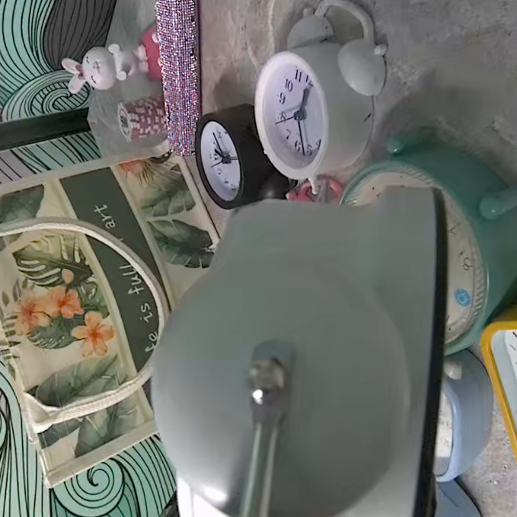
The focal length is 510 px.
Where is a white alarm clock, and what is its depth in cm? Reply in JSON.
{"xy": [318, 85], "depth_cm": 34.5}
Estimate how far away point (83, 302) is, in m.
0.52
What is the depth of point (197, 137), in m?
0.51
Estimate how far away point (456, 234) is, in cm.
30.1
